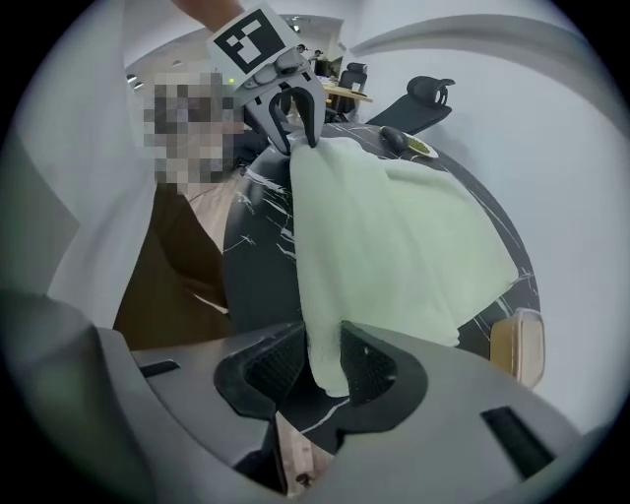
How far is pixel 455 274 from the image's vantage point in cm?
13.4

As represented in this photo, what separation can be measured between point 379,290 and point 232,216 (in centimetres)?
16.9

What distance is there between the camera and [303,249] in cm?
12.8

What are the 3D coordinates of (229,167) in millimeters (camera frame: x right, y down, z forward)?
(-881, -790, 1193)

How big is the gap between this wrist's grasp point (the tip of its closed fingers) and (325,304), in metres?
0.01

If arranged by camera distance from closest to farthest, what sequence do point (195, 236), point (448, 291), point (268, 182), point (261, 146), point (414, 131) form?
point (448, 291)
point (268, 182)
point (195, 236)
point (414, 131)
point (261, 146)

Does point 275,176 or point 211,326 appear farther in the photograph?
point 211,326

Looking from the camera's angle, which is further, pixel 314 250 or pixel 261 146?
pixel 261 146

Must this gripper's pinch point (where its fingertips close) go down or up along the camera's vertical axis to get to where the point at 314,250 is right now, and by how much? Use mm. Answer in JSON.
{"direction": "up", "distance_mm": 52}

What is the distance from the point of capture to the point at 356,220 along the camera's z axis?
138mm

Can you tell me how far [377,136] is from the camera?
33.9cm

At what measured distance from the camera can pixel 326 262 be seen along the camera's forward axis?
0.406ft

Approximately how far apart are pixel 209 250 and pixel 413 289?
467 mm

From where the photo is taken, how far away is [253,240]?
0.458 ft

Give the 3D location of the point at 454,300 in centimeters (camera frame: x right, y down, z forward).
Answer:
(14.3, 5.5, 12.3)

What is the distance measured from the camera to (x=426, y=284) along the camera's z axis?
124 mm

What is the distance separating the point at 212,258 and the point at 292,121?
9.132 feet

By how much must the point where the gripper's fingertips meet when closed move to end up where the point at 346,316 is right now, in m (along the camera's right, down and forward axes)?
(0.027, 0.000, 0.004)

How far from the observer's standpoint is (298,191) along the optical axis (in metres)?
0.15

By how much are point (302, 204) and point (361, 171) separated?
0.08 m

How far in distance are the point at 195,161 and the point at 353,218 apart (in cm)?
202.9

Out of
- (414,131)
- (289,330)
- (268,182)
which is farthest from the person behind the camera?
(414,131)

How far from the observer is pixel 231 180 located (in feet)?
3.83

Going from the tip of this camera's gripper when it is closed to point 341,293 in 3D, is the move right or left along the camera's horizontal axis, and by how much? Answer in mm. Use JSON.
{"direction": "right", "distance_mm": 23}

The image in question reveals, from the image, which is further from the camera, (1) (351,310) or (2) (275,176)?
(2) (275,176)

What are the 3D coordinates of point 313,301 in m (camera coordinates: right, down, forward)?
(-0.006, 0.042, 0.115)
